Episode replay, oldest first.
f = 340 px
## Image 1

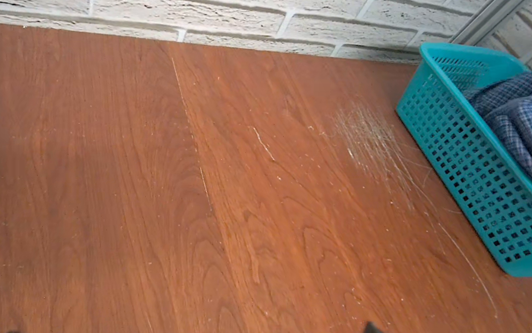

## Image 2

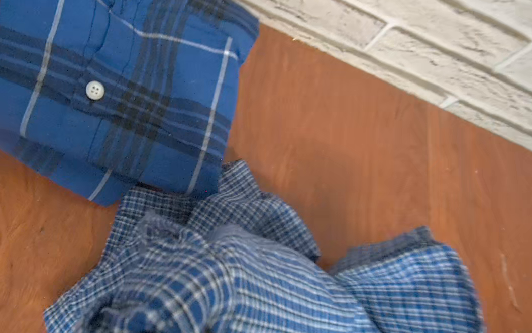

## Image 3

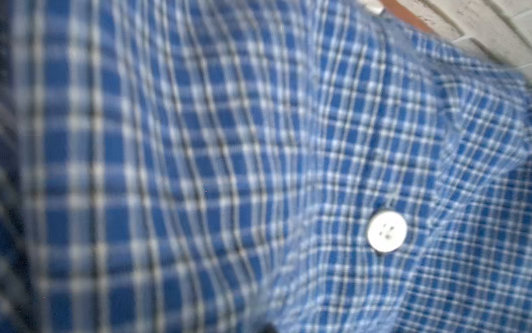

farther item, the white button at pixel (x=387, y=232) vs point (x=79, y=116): white button at pixel (x=387, y=232)
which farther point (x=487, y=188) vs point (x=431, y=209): point (x=487, y=188)
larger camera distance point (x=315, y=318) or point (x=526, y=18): point (x=526, y=18)
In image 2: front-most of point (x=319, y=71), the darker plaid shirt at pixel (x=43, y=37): darker plaid shirt at pixel (x=43, y=37)
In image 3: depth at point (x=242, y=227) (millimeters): 81
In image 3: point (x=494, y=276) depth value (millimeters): 187
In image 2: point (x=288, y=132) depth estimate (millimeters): 382
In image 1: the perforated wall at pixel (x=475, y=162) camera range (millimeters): 534
